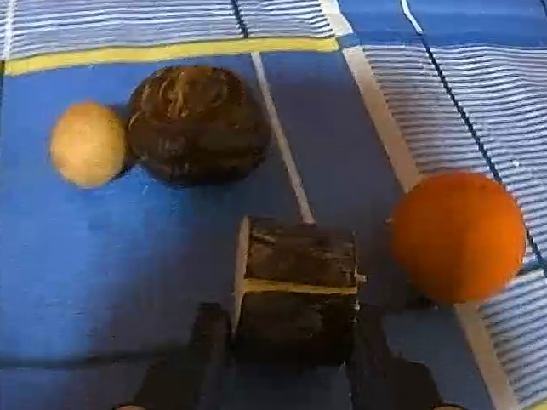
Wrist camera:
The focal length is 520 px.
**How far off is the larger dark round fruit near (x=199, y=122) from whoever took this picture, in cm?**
14.7 cm

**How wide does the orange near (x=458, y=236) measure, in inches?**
1.5 in

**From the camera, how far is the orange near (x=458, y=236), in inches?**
5.2 in

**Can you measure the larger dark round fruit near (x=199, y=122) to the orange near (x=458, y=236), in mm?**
78 mm

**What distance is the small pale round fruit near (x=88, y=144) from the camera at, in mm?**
139 mm

